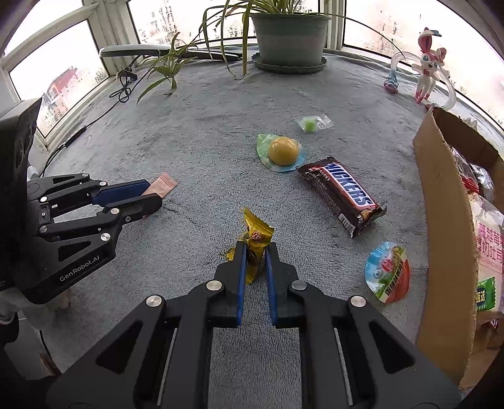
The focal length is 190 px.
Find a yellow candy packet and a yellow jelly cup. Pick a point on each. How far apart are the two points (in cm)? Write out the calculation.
Yellow candy packet: pixel (257, 234), depth ≈ 11.4 cm
Yellow jelly cup: pixel (283, 150), depth ≈ 16.4 cm
Difference across the image ≈ 6.7 cm
Depth difference = 16.4 - 11.4 = 5.0 cm
Total distance = √(difference across the image² + depth difference²) = √(6.7² + 5.0²) = 8.4 cm
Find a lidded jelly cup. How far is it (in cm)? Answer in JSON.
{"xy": [387, 272], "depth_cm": 9.5}
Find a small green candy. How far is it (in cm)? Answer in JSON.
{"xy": [310, 123], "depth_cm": 19.0}
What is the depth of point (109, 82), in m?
0.474
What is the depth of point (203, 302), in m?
0.067
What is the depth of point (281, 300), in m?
0.072
